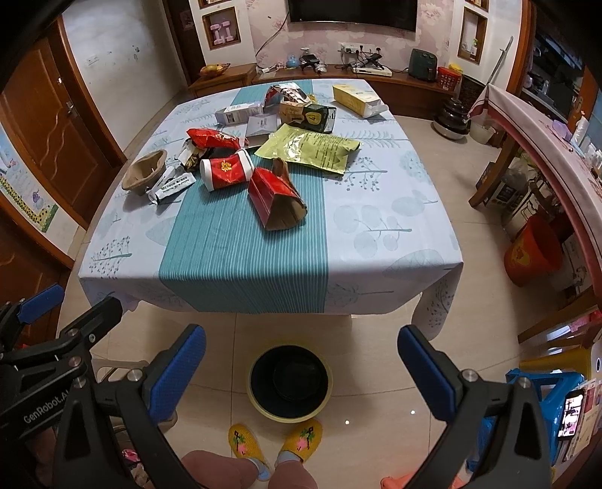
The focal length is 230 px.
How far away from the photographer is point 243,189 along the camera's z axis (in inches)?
12.64

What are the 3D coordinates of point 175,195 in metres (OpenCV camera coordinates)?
(-0.210, -0.105, 0.335)

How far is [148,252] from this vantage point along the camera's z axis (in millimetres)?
284

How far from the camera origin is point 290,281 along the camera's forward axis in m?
0.263

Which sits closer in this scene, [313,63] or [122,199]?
[122,199]

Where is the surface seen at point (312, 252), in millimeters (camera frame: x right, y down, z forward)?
(13, -8, 262)

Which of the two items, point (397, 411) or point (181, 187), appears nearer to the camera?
point (181, 187)

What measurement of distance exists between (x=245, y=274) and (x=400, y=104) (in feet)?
6.461

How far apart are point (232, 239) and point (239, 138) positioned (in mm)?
224

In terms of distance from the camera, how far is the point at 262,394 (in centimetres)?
59.0

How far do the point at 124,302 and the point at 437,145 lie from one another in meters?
1.934

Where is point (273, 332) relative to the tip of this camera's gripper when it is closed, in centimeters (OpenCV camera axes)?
(-10.8, 24.1, 70.7)

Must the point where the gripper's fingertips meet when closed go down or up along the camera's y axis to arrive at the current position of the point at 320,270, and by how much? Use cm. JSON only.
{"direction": "up", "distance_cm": 2.4}

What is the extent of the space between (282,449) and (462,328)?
0.845 meters

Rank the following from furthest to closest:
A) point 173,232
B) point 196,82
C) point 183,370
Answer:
1. point 196,82
2. point 173,232
3. point 183,370

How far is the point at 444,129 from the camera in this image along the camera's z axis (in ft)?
4.473

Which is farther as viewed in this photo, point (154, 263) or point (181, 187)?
point (181, 187)

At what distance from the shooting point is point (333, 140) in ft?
1.058

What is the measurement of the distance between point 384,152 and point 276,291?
0.944 ft

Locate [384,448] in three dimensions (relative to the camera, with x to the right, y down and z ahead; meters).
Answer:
(0.300, 0.685, 0.583)

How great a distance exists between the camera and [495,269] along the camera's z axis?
0.871 metres

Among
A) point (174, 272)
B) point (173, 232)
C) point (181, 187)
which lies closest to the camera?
point (174, 272)

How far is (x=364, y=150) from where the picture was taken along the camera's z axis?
0.348 meters

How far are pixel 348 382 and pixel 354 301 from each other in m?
0.567

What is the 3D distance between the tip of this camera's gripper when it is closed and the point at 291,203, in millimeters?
161

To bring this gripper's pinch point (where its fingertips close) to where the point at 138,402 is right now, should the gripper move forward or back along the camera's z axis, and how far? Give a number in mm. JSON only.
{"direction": "back", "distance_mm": 80}

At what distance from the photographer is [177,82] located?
7.140 feet
